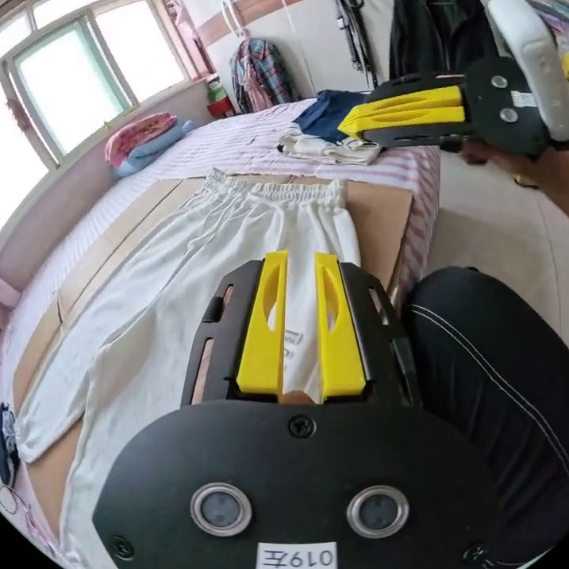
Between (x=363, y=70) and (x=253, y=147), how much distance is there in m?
1.292

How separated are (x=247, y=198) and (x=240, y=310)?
399mm

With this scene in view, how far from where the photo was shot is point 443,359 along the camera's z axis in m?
0.207

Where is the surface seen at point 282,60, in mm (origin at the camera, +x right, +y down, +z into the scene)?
(-44, -1890, 1294)

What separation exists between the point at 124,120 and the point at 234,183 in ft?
7.325

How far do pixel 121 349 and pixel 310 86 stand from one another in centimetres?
217.8

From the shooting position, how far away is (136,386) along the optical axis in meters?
0.304

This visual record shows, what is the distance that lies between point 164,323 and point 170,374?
86mm

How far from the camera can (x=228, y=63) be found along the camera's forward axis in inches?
59.12

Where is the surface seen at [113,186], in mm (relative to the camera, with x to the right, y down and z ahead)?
(-1553, -821, 1539)

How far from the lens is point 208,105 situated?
2.056 m

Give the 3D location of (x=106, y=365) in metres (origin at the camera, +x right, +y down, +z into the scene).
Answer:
(-0.304, 0.149, 0.305)

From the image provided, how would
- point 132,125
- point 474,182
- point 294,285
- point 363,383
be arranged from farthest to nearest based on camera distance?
point 132,125 → point 474,182 → point 294,285 → point 363,383

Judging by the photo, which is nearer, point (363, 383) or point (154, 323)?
point (363, 383)

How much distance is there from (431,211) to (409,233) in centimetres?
13.2

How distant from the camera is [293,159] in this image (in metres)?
0.591

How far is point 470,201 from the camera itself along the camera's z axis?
0.961 metres

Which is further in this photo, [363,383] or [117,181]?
[117,181]

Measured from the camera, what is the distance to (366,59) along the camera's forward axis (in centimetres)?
100.1

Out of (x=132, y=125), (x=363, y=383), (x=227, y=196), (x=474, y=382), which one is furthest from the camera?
(x=132, y=125)

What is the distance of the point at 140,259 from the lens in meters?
0.516

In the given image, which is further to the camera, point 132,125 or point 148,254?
point 132,125

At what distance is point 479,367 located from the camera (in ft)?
0.567
